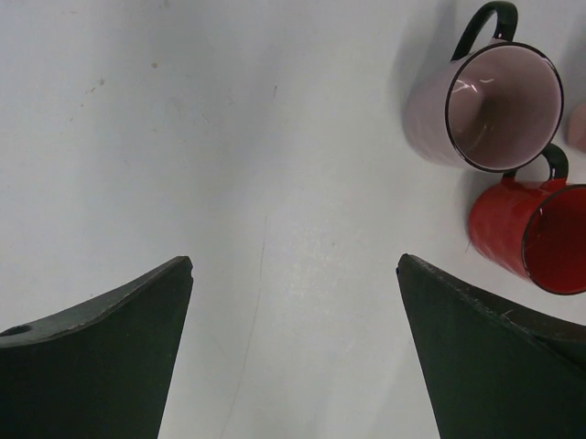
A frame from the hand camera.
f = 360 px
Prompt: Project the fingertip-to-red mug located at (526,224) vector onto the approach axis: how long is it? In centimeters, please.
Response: 8.6 centimetres in the pointing direction.

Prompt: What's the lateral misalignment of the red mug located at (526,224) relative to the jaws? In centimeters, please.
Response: Approximately 17.4 centimetres to the right.

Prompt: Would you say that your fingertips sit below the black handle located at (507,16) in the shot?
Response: Yes.

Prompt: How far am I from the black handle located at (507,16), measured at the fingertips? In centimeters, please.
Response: About 23.7 centimetres from the black handle located at (507,16).

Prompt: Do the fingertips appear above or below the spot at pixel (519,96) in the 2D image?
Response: In the 2D image, the fingertips are below the spot at pixel (519,96).

